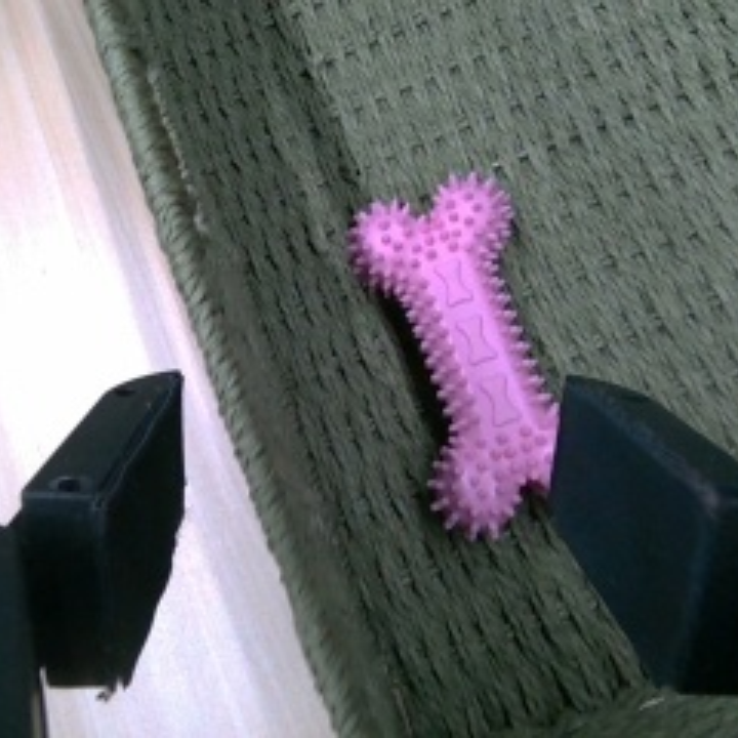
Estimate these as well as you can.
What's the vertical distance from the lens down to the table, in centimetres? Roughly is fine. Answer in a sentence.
The camera is at 25 cm.

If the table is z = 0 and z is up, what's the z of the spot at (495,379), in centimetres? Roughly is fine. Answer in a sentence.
Its height is 3 cm.

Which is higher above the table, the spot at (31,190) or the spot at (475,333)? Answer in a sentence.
The spot at (475,333) is higher.

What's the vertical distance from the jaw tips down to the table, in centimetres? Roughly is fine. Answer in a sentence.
I'd estimate 14 cm.

